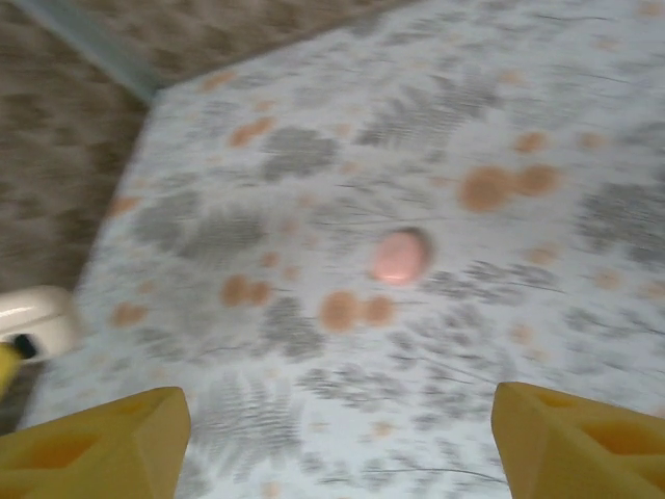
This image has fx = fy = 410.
Question: Right or left: which way to slide the gripper toward the small salmon-pink disc?
Answer: right

Question: If the gripper moves 0.1 m in the direction it points, is it still short of the small salmon-pink disc, or not? (Y/N)
Answer: Y

